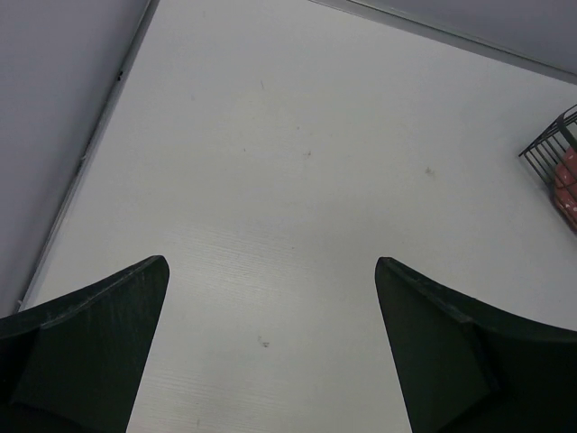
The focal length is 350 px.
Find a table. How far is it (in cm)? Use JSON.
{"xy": [297, 135], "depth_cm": 52.4}
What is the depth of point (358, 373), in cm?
45.2
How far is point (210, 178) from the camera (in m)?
0.490
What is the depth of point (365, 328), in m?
0.467
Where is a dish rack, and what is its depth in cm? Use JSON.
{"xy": [548, 152], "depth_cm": 57.8}
